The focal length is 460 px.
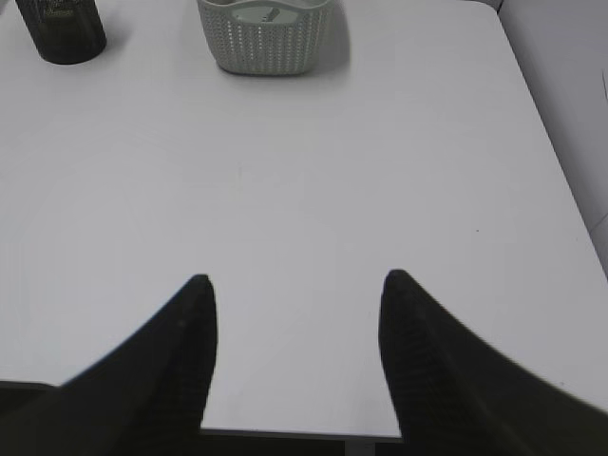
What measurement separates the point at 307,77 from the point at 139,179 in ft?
0.739

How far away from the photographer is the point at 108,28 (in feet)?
1.906

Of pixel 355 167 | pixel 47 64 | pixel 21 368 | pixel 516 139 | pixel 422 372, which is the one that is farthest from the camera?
pixel 47 64

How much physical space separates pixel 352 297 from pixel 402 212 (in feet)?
0.329

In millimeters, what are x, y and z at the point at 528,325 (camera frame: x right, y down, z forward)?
(171, 88, 361)

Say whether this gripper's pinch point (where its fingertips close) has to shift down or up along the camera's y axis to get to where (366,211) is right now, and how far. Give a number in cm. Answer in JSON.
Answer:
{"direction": "up", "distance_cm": 2.5}

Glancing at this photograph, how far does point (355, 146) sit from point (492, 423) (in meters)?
0.421

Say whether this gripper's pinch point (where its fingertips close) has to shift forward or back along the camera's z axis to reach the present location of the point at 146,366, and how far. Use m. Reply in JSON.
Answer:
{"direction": "back", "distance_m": 0.043}

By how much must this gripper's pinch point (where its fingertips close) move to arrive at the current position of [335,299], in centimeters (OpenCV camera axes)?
(2.5, 4.4, 24.4)

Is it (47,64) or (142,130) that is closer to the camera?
(142,130)

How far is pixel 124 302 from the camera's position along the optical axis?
0.357 metres

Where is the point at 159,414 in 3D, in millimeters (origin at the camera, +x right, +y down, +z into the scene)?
(-24, 33, 75)

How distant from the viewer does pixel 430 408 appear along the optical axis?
0.085 metres

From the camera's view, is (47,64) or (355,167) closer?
(355,167)

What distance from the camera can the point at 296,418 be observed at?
0.312 m

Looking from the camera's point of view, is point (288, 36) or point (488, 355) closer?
point (488, 355)

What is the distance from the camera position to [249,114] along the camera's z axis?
0.495m

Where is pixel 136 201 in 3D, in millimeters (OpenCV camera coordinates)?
(-151, -8, 417)

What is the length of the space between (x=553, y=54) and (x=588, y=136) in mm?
130

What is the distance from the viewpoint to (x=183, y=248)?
38.9 cm

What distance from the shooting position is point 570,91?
1.686ft

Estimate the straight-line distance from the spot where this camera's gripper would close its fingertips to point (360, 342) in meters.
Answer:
0.239

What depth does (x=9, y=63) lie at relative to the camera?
0.530 metres

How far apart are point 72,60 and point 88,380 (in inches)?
21.66

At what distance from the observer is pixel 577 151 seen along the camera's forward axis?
48.0cm

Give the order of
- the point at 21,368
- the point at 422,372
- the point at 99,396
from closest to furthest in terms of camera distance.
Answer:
the point at 99,396 < the point at 422,372 < the point at 21,368

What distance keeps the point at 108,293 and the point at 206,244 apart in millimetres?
83
